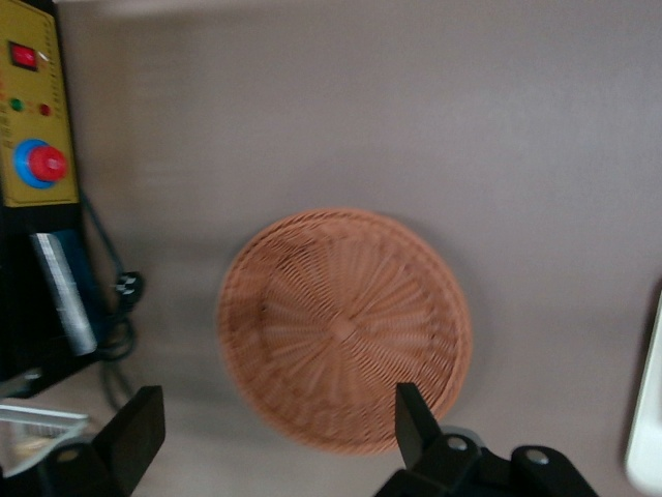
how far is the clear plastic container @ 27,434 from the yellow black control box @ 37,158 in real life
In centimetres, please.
The direct distance between the yellow black control box @ 37,158 and the clear plastic container @ 27,434 works out to 45.0 centimeters.

